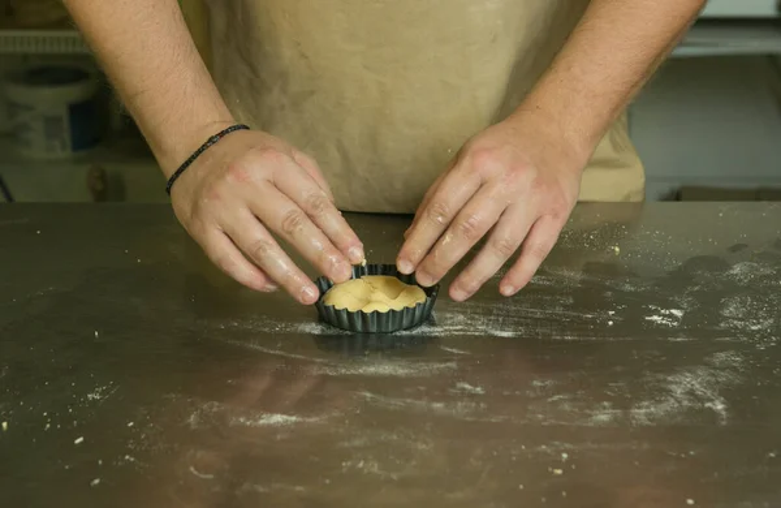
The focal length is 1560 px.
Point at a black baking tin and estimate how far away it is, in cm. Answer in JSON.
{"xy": [376, 317], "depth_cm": 125.7}
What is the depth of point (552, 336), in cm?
126.9
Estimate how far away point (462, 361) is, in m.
1.228
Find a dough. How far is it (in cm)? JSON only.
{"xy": [374, 295], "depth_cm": 130.8}
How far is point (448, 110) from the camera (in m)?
1.485
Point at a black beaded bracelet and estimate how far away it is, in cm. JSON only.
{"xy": [201, 151], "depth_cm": 131.9}
